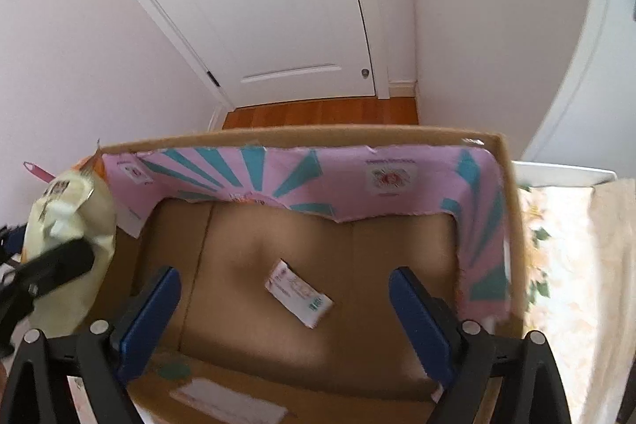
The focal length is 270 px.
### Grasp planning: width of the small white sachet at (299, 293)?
It's about 2.6 centimeters across.

